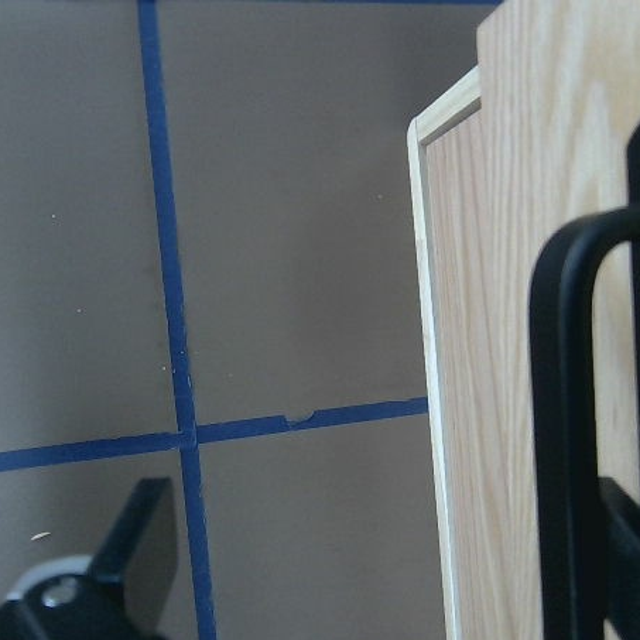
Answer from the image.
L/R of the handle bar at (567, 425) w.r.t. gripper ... right
